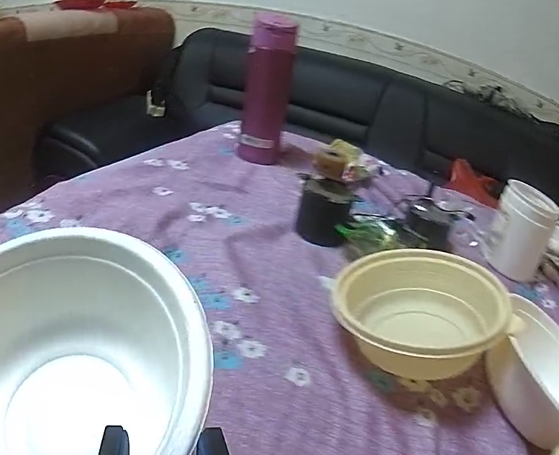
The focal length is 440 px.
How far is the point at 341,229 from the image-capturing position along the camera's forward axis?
1.505 feet

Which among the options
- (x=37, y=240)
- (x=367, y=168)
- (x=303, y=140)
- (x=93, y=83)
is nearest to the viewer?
(x=37, y=240)

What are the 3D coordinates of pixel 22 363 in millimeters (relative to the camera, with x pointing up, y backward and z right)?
(-59, -167, -115)

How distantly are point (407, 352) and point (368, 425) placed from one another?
0.06 metres

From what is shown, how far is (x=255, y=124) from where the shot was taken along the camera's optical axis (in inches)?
25.20

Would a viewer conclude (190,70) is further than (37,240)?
Yes

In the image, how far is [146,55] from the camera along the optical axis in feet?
5.68

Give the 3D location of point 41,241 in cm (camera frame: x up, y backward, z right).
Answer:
(-0.3, -17.1, -10.1)

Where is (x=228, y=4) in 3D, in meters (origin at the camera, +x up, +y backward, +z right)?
(0.997, -1.790, -0.157)

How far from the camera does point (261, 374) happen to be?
297 mm

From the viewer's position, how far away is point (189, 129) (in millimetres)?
1652

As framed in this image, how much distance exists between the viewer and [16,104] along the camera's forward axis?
3.965 ft

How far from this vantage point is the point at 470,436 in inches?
11.37

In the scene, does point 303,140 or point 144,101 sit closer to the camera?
point 303,140

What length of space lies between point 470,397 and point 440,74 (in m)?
1.58

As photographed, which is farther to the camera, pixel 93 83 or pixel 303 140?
pixel 93 83

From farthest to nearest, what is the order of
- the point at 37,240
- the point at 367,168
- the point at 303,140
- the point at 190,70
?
the point at 190,70 > the point at 303,140 > the point at 367,168 > the point at 37,240

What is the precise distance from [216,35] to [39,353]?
1753 mm

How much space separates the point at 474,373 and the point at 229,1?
185.7 centimetres

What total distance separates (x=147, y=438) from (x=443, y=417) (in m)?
0.24

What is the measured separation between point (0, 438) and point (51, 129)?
1.43 metres

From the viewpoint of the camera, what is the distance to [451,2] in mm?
1491

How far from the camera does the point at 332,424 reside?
0.895 ft
